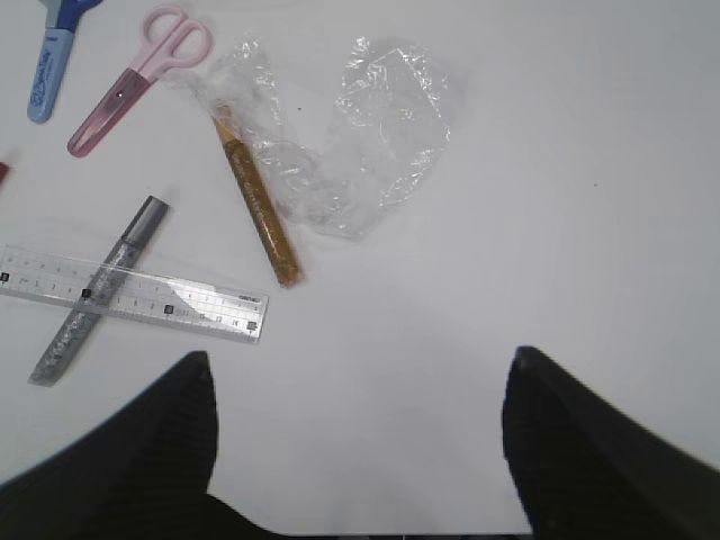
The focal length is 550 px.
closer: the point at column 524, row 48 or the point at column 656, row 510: the point at column 656, row 510
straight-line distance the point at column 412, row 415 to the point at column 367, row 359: 4.0 centimetres
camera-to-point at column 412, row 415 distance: 31.0 centimetres
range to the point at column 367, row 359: 32.0 centimetres
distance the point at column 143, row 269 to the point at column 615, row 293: 28.2 centimetres
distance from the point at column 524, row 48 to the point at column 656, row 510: 33.2 centimetres
